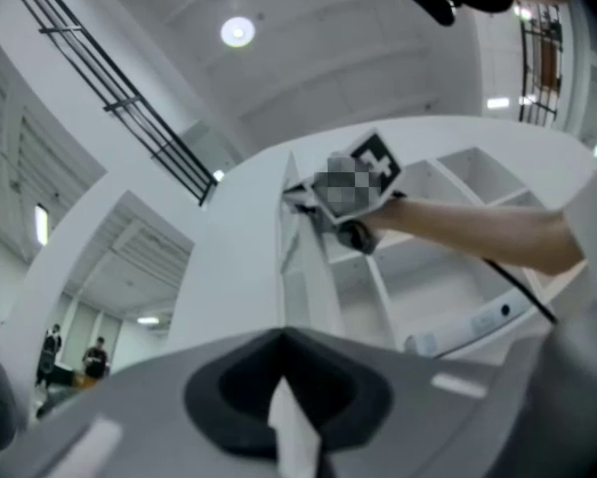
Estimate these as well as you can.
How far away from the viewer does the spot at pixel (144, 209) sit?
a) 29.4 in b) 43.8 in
b
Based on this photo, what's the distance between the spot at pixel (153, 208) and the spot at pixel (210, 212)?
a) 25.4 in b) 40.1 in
a
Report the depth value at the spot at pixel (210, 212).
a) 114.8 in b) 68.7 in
b
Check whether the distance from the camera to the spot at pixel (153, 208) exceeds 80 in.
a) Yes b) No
b
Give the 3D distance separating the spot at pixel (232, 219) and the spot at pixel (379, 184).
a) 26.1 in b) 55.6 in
b
